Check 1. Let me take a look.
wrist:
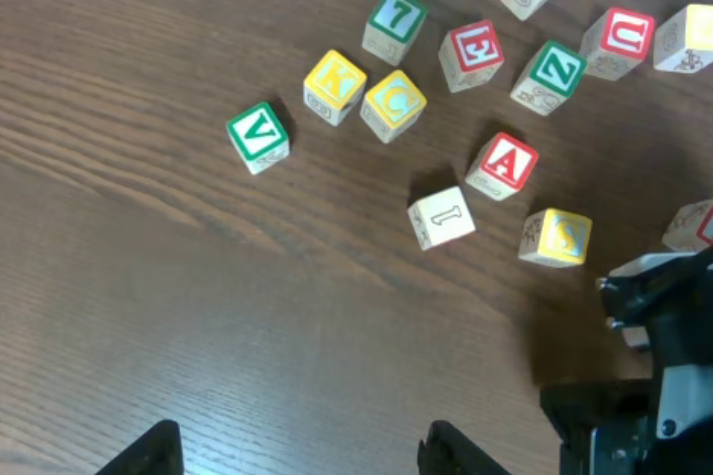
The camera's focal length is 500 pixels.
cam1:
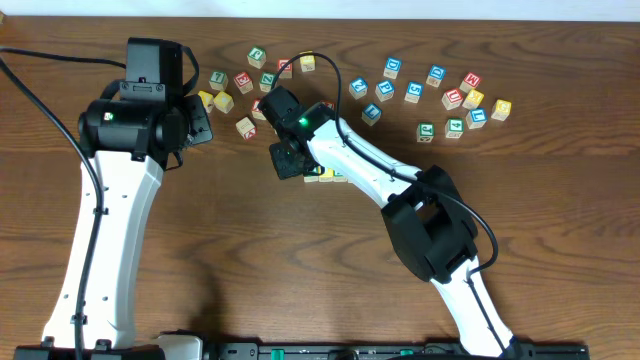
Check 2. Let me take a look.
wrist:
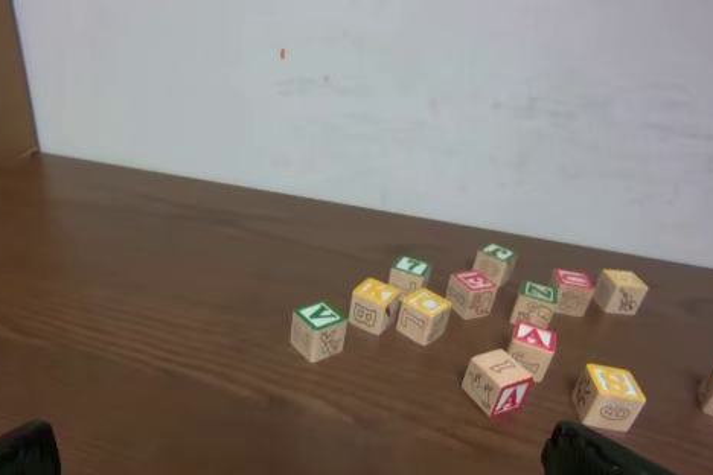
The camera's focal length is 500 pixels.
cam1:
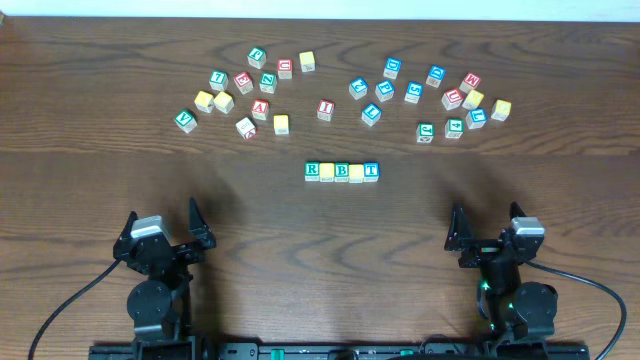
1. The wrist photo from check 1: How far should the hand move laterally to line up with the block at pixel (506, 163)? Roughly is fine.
13 centimetres to the right
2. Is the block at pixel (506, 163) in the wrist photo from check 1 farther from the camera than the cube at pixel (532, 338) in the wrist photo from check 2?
No
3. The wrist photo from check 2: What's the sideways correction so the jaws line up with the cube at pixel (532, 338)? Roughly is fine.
17 centimetres to the right
